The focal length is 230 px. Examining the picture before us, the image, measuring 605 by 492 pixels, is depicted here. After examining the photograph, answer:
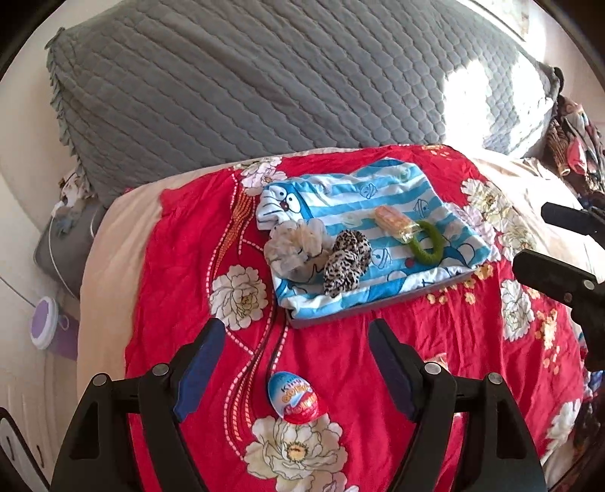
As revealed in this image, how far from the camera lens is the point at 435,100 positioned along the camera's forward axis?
0.51 meters

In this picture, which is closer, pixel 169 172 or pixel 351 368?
pixel 351 368

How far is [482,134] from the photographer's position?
0.60 meters

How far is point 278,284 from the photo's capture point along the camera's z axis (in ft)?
0.97

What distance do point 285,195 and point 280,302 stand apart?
0.20m

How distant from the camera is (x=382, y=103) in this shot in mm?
515

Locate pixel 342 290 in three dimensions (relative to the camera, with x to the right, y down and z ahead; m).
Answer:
(0.054, 0.041, 0.289)

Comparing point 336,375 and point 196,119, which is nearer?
point 336,375

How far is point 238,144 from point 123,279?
41.9cm

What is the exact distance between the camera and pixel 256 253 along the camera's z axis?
0.36 metres

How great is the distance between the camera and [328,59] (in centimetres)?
41.2

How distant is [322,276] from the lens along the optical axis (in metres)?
0.31

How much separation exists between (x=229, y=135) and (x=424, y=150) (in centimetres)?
51.7

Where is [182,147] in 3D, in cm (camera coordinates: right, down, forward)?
(-29.8, -28.4, 49.6)

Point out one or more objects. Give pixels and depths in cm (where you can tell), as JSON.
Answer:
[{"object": "leopard scrunchie", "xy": [346, 265], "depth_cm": 29.5}, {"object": "Kinder egg", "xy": [297, 397], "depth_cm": 22.4}, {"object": "green ring", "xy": [425, 246]}, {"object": "wrapped snack", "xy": [393, 221], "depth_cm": 34.4}, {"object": "tray", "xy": [359, 309], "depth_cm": 29.3}, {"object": "red flowered bedspread", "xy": [340, 360], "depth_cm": 28.1}]

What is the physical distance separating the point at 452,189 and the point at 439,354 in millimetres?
368

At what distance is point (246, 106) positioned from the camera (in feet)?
1.54
